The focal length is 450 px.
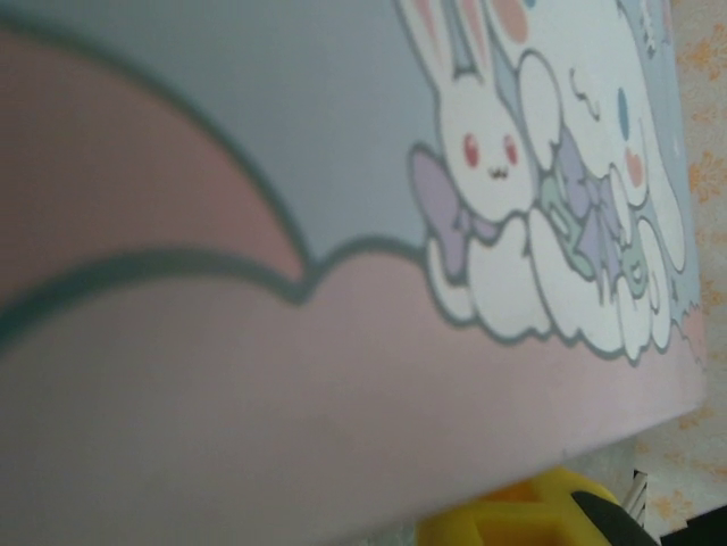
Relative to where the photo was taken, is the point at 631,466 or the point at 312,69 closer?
the point at 312,69

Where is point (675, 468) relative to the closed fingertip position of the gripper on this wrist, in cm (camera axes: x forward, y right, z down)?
(47.2, 40.4, 21.3)

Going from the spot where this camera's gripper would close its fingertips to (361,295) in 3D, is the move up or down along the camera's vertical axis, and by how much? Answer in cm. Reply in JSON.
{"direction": "up", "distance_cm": 3.3}

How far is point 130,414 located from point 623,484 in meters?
0.632

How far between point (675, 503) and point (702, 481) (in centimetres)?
4.7

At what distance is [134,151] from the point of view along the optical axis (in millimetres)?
26

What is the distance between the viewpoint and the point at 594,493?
0.204ft

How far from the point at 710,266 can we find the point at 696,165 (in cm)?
12.3

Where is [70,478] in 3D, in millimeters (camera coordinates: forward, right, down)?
(23, -15, 11)

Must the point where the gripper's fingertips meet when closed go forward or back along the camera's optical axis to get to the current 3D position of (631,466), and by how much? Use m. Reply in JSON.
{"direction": "forward", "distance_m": 0.447}

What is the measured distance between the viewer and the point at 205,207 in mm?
28

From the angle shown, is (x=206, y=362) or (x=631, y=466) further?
(x=631, y=466)

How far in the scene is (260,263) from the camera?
30 millimetres

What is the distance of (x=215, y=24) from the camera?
1.18 inches

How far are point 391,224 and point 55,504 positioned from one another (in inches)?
1.15

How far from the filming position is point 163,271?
0.026 m

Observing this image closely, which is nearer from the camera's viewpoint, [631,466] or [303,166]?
[303,166]

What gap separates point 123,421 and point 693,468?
0.722 meters

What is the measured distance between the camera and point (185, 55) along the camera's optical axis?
29 mm

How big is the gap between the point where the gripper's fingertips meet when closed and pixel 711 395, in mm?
627

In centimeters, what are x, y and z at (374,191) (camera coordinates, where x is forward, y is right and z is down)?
(3.8, 0.1, -0.7)

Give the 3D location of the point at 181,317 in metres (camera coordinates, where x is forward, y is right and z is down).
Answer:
(0.027, -0.011, 0.003)

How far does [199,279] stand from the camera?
0.028 meters

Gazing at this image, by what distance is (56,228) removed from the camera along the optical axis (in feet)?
0.077
